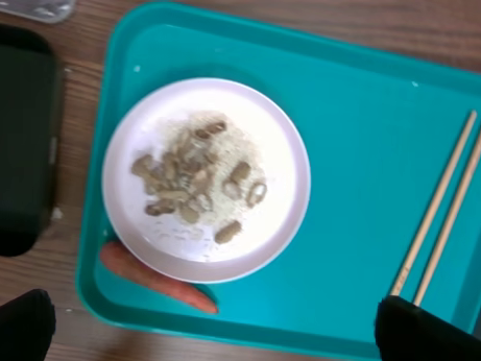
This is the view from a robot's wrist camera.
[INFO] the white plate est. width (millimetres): 185
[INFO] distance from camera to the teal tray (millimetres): 322
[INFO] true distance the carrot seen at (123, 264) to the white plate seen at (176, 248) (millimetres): 52
